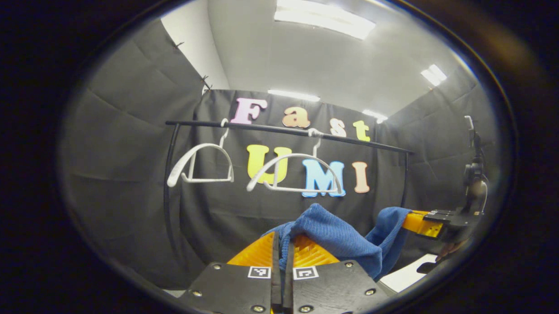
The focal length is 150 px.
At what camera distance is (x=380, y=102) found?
7.793 feet

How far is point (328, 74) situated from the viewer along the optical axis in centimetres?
196.1

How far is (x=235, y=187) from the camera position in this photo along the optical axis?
0.903m

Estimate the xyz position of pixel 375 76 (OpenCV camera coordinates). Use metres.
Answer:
(1.628, -1.542, 1.656)

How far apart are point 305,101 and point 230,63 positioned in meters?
1.666

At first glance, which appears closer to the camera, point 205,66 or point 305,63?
point 205,66

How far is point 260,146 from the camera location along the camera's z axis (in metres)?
1.062

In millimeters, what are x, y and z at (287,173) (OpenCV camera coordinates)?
(59, 132, 1005)

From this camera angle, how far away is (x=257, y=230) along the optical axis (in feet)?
2.700

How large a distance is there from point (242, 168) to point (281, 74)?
2.079 m

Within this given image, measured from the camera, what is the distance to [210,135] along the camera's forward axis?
0.983 m

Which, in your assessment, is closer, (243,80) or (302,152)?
(302,152)

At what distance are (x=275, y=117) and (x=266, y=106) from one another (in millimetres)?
134

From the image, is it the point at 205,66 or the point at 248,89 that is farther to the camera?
the point at 248,89

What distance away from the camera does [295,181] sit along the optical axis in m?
0.989

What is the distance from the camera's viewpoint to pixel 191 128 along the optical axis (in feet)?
3.102

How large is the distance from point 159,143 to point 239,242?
896 mm
